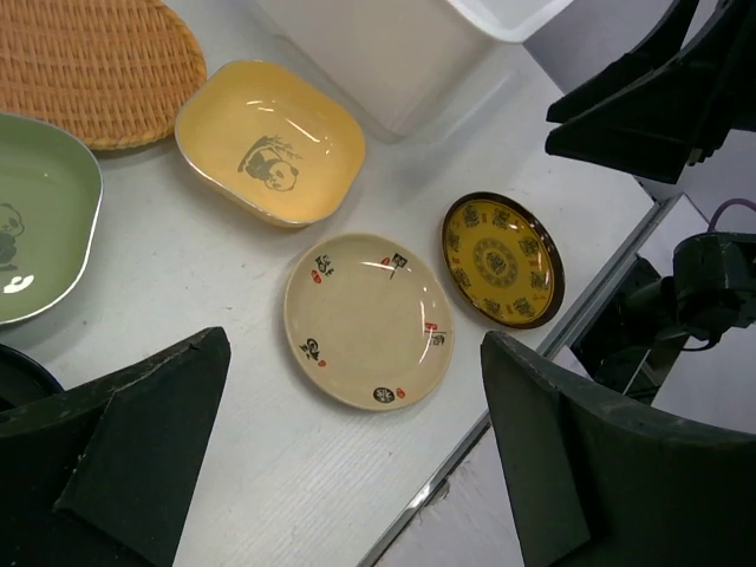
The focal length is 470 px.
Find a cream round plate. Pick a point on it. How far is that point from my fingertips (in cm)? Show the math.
Where the fingertips would meet: pixel (352, 340), depth ~ 14.9 cm
Cream round plate: pixel (366, 306), depth ~ 39.6 cm
Forward = object depth - fingertip depth = 39.6 - 14.9 = 24.7 cm
Right of the fingertips ~ 0.3 cm
Down from the fingertips ~ -0.1 cm
Total distance = sqrt(forward**2 + right**2 + down**2) = sqrt(24.7**2 + 0.3**2 + (-0.1)**2) = 24.7 cm
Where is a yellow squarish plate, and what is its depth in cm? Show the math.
Position in the image: (261, 135)
Edge pixels: (196, 93), (346, 191)
Apparent size = sqrt((346 - 196)**2 + (191 - 93)**2) = 179 px
True size ~ 14.2 cm
Depth = focal length * true size / apparent size = 470 * 14.2 / 179 = 37.3 cm
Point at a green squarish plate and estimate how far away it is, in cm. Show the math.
Position in the image: (51, 177)
Edge pixels: (51, 125), (51, 306)
Apparent size = 306 - 125 = 181 px
True size ~ 12.2 cm
Depth = focal length * true size / apparent size = 470 * 12.2 / 181 = 31.7 cm
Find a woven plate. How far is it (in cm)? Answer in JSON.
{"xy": [109, 70], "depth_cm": 36.7}
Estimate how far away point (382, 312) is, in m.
0.40
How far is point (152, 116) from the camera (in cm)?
36.2
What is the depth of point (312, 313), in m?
0.37
